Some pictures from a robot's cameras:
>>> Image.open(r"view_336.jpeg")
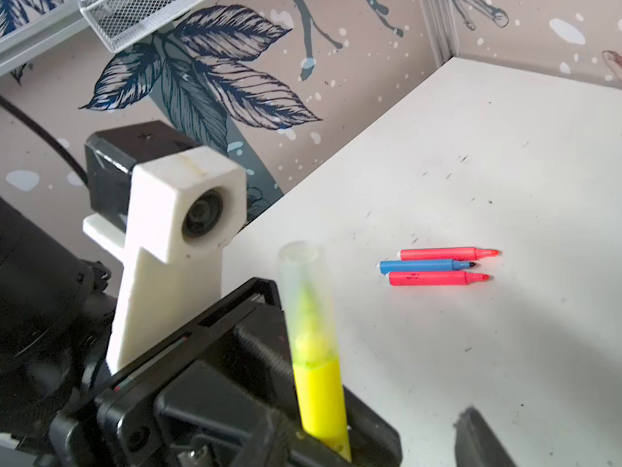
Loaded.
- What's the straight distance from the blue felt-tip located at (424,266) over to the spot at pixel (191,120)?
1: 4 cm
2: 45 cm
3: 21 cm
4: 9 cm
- 2
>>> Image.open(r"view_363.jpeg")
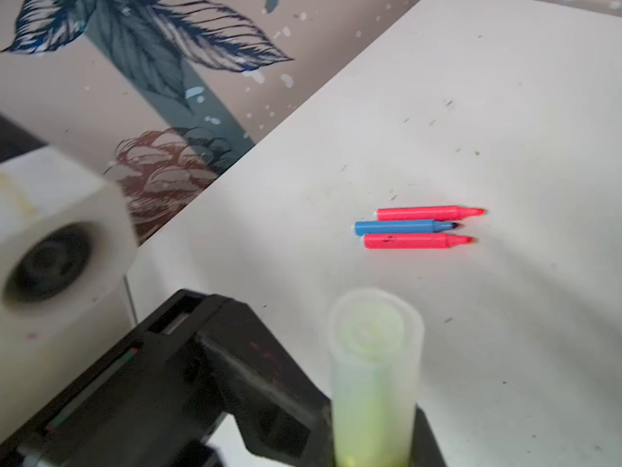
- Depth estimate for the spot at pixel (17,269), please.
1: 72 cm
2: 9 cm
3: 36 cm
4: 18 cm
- 2
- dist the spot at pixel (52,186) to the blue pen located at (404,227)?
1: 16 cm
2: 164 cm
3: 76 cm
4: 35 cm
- 4
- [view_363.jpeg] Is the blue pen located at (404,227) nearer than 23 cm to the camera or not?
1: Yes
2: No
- 2
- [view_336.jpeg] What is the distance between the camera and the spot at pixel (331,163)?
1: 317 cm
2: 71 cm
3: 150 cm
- 2
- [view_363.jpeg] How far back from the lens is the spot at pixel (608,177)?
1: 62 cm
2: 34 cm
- 2
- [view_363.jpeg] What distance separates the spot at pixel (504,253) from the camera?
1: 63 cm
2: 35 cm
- 2
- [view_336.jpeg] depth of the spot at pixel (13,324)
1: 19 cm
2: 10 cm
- 1
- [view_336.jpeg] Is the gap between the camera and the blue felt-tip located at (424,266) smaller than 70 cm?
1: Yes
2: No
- 1
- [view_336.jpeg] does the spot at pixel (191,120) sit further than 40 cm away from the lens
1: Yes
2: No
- 1
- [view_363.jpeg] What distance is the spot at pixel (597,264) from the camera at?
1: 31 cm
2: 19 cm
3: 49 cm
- 1
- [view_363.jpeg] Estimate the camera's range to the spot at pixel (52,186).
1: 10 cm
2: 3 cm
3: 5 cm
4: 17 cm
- 1
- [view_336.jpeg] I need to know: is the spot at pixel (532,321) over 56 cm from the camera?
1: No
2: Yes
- 1
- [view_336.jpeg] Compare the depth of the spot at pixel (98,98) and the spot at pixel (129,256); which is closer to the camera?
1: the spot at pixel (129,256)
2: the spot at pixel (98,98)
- 1
